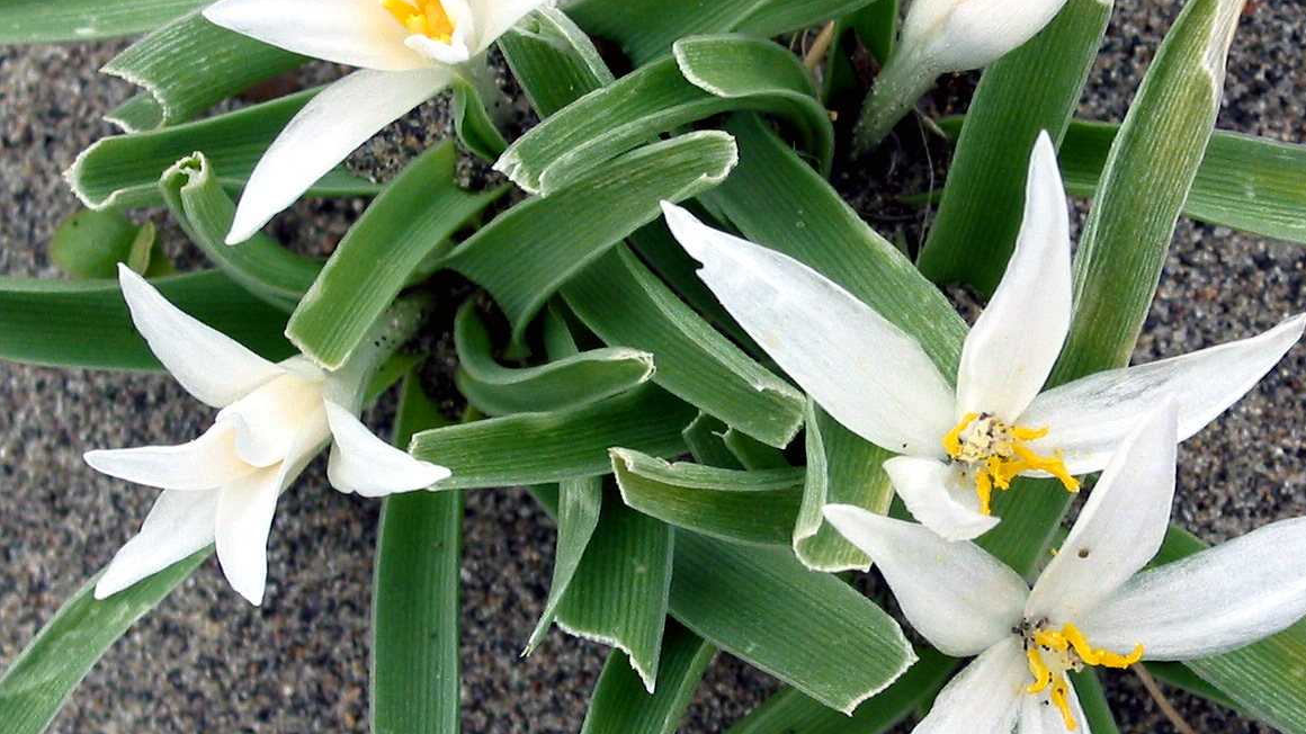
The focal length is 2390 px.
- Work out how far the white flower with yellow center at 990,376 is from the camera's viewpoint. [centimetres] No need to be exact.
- About 13 cm
